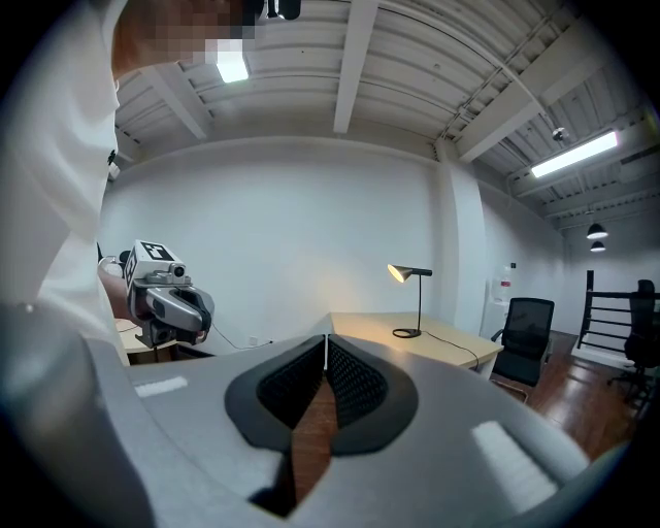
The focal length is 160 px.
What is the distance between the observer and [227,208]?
1408mm

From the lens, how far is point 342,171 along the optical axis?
1492 millimetres

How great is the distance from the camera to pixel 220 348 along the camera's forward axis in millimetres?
1351

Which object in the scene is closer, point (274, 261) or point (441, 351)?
point (441, 351)

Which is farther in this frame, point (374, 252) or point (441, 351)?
point (374, 252)

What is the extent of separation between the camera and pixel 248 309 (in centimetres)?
139.2

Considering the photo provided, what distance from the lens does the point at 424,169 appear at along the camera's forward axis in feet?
5.12

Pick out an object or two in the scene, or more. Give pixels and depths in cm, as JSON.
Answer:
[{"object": "lamp", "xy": [406, 272], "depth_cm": 91.7}]

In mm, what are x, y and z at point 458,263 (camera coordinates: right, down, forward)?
(1278, 23, 1297)

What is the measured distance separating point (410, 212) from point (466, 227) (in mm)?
632

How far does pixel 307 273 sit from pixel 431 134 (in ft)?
7.41

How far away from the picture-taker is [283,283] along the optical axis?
142.3 cm

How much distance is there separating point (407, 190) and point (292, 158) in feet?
4.28

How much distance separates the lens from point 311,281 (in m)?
1.44

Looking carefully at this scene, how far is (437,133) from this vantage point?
4.499 feet

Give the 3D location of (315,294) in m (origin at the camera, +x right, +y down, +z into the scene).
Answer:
(-0.143, 0.312, 1.437)

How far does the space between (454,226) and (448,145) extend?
3.491ft
